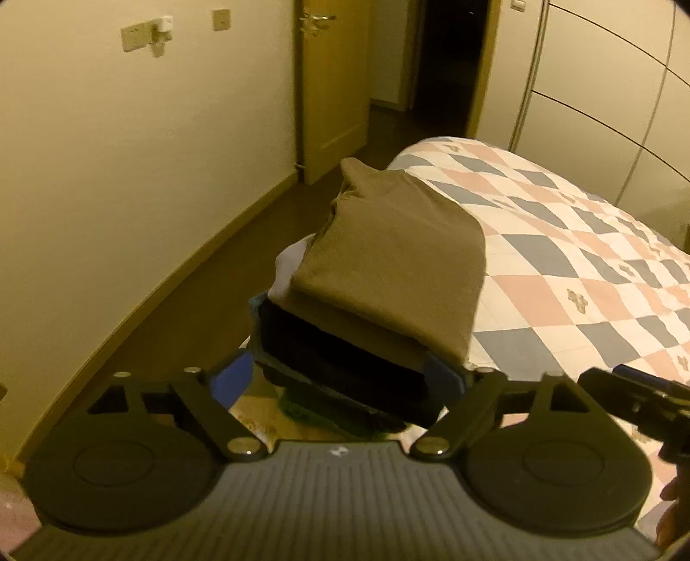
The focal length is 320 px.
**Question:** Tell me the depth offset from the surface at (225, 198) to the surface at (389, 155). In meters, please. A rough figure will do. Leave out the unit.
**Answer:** 0.8

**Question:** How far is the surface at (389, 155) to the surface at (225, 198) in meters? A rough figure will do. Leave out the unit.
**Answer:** 1.3

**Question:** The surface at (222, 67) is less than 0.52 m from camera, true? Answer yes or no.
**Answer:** no

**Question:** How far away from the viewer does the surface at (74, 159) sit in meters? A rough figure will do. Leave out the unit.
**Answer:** 0.7

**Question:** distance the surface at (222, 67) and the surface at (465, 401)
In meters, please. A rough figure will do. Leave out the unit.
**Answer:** 1.4

